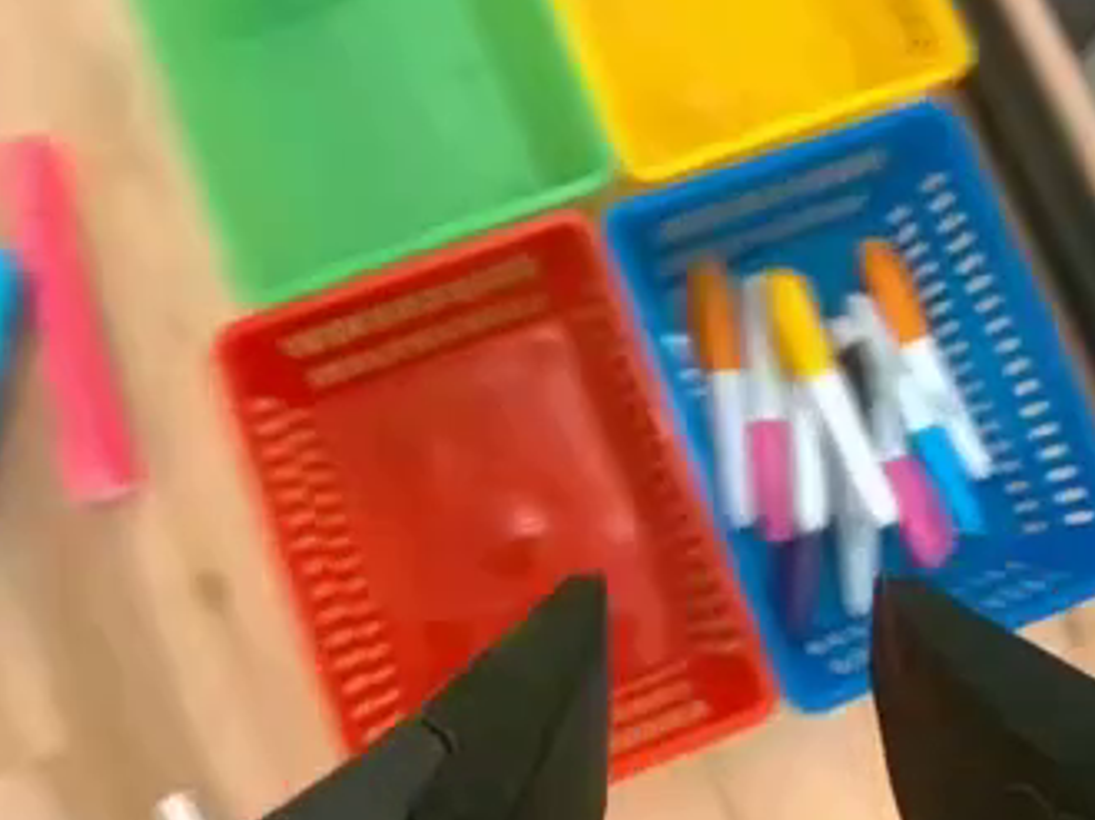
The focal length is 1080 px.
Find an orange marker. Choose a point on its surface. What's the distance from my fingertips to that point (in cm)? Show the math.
Where the fingertips would meet: pixel (741, 611), depth ≈ 10.9 cm
Orange marker: pixel (887, 277), depth ≈ 36.1 cm
Forward = object depth - fingertip depth = 36.1 - 10.9 = 25.2 cm
Right of the fingertips ≈ 7.3 cm
Down from the fingertips ≈ -6.9 cm
Straight-line distance = √(forward² + right² + down²) = √(25.2² + 7.3² + (-6.9)²) = 27.1 cm
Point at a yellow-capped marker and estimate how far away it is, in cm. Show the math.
Location: (791, 303)
Edge pixels: (777, 275), (877, 524)
Apparent span = √((877 - 777)² + (524 - 275)²) = 268 px
Physical span ≈ 8.5 cm
Distance from the camera = focal length · physical span / apparent span = 1080 · 8.5 / 268 = 34.3 cm
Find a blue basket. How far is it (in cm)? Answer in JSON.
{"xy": [887, 177], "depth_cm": 35.2}
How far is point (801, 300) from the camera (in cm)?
34.3
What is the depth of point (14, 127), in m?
0.358
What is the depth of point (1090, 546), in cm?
32.2
